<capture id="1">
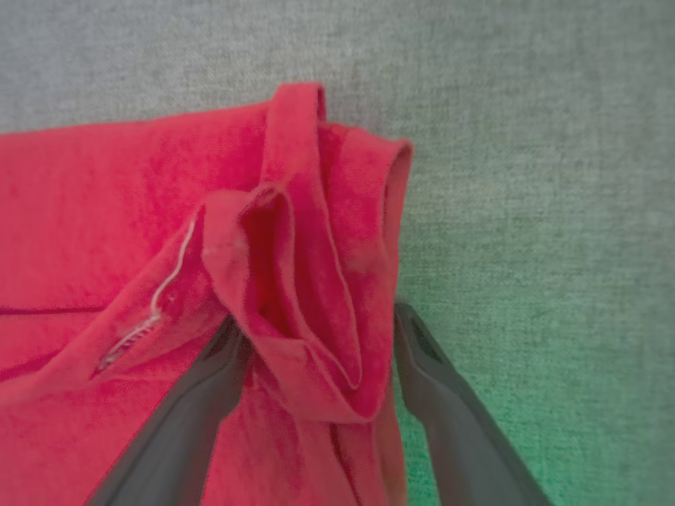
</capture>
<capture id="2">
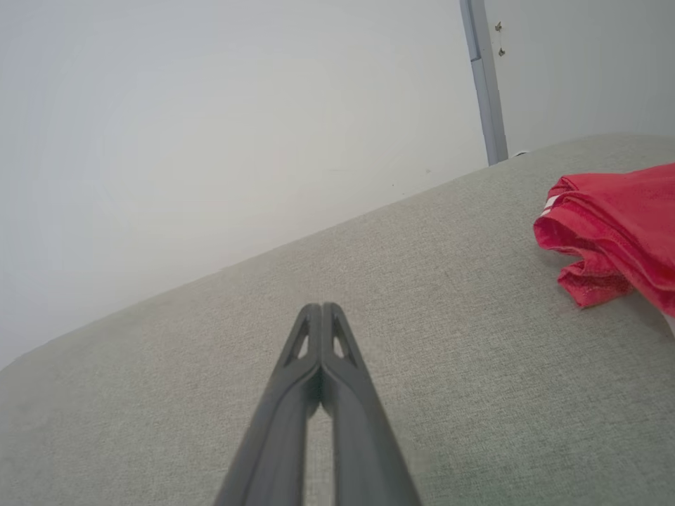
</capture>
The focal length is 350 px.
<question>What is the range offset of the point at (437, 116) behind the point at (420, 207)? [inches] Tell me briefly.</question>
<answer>The gap is 7 in.</answer>
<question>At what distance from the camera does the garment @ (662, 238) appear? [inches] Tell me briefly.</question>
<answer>Approximately 8 in.</answer>
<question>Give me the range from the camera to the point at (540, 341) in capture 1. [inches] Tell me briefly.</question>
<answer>About 3 in.</answer>
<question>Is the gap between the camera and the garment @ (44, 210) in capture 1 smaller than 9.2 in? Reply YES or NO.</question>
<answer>YES</answer>
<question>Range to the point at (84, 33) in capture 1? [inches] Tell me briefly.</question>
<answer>4 in.</answer>
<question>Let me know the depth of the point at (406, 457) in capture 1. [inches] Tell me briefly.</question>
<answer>It's roughly 4 in from the lens.</answer>
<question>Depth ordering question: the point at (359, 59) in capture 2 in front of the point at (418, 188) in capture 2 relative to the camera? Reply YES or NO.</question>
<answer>YES</answer>
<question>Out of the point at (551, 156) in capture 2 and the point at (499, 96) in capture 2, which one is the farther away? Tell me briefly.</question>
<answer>That would be the point at (499, 96) in capture 2.</answer>
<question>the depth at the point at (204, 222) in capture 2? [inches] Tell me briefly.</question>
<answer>It's 26 in away.</answer>
